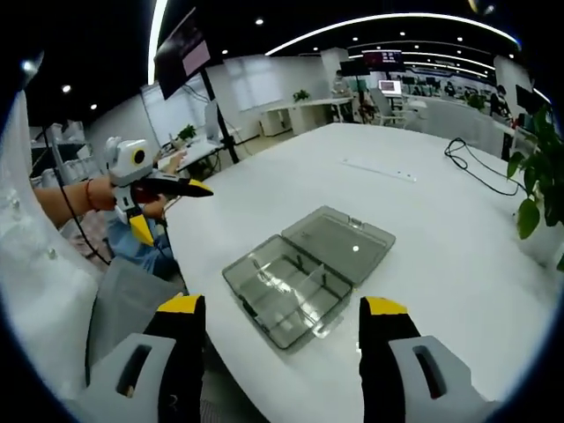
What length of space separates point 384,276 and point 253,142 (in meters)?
4.902

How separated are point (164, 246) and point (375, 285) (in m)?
1.053

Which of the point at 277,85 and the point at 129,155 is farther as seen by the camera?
the point at 277,85

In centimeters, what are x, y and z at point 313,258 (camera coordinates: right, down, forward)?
(4.4, 6.1, 25.9)

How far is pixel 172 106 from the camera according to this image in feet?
12.057

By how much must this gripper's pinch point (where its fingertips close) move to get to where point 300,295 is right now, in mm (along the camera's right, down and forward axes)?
(22, 49, 116)

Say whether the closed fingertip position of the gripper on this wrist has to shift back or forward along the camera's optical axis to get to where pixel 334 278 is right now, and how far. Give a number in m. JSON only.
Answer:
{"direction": "forward", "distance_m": 0.106}

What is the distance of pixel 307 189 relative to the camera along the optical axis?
1.643 feet

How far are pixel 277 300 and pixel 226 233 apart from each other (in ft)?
0.750

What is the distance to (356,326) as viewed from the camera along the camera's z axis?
0.195m

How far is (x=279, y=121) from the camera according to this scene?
450.7 centimetres

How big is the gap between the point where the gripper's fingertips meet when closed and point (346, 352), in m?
0.134

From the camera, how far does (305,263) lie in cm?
27.9

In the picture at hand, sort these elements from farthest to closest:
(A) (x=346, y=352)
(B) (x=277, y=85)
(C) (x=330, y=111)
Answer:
(B) (x=277, y=85)
(C) (x=330, y=111)
(A) (x=346, y=352)

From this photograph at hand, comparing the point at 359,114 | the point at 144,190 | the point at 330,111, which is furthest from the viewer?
the point at 330,111

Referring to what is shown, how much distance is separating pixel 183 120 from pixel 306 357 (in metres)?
5.362

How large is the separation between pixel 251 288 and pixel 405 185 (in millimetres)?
437

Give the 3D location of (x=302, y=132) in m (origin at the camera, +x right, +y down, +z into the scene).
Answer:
(0.435, -1.798, 3.732)

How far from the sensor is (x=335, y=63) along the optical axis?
4.036 m

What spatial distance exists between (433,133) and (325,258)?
250.3 cm

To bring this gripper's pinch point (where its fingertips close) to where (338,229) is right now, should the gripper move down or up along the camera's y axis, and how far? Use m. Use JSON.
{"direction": "up", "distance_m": 0.038}

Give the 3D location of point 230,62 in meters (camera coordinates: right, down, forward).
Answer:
(-1.475, -4.366, 3.805)

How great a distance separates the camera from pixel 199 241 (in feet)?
1.395

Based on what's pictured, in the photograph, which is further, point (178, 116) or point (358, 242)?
point (178, 116)

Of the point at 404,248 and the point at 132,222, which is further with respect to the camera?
the point at 404,248

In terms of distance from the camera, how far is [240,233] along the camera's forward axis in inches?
16.40

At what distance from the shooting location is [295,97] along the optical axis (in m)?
3.803
